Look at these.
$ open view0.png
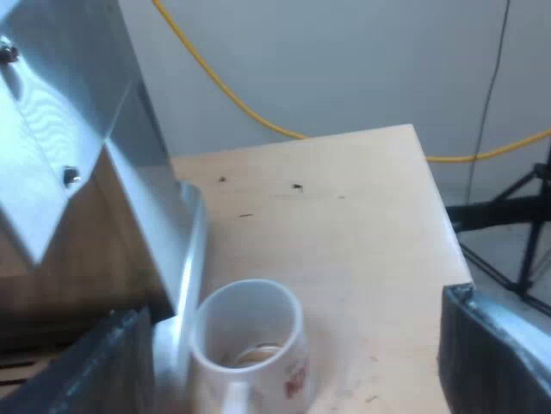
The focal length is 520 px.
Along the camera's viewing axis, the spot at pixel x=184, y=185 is 0.557 m out.
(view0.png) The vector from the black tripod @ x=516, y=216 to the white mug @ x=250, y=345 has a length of 0.999 m.
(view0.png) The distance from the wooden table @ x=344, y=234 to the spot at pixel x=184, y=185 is 0.177 m.
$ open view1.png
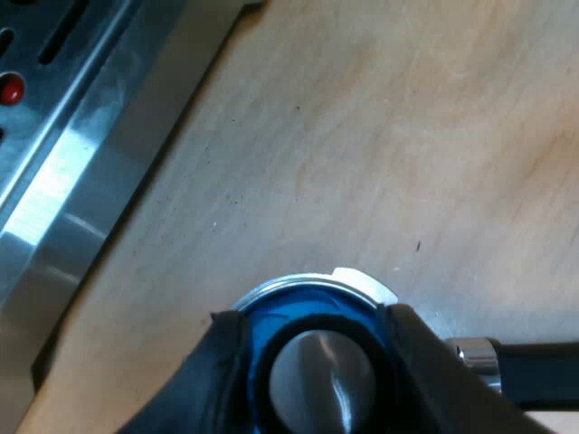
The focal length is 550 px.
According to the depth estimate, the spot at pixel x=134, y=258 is 0.218 m from the camera.
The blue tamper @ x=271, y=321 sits 0.145 m from the camera.
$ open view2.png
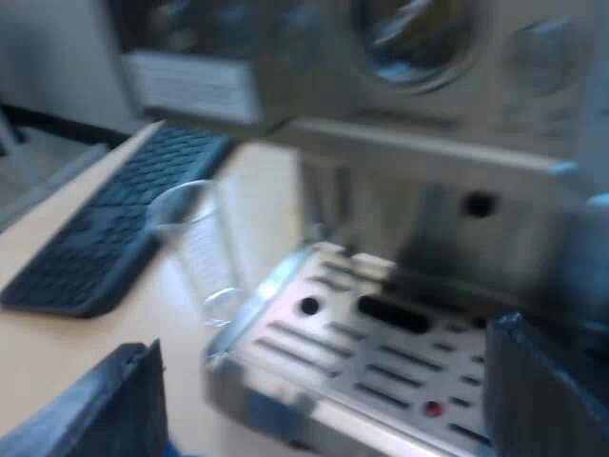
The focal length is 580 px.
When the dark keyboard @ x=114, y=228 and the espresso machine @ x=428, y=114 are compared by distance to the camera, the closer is the espresso machine.
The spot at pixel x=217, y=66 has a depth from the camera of 0.239 m.
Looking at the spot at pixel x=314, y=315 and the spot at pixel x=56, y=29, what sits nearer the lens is the spot at pixel x=314, y=315.
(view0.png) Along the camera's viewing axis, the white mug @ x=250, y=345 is 0.428 m out.
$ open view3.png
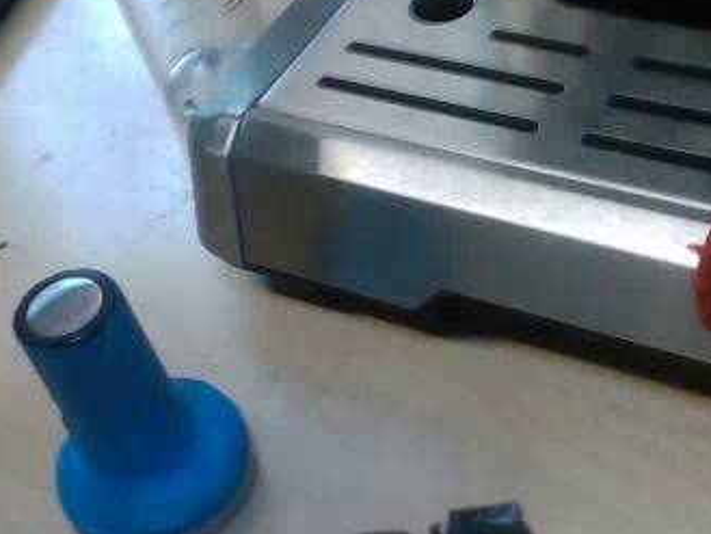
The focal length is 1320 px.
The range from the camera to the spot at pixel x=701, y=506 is 0.310 m.
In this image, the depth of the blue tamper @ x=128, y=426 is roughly 0.318 m.
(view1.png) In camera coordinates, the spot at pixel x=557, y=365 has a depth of 0.175 m.
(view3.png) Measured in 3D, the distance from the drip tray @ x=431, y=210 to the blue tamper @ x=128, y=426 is 0.090 m.
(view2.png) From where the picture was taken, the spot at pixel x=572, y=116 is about 0.170 m away.
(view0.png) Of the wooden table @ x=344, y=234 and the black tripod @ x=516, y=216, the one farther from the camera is the black tripod.
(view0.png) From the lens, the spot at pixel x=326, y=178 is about 0.628 m away.
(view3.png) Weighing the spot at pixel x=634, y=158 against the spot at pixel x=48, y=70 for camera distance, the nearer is the spot at pixel x=634, y=158.
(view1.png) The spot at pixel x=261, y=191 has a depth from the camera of 0.223 m.
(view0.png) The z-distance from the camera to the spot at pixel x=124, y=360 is 0.094 m.
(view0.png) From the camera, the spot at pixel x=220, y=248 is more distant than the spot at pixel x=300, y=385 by 0.173 m.
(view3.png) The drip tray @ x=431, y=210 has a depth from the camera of 0.329 m.
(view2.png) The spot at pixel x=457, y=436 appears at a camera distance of 0.321 m.
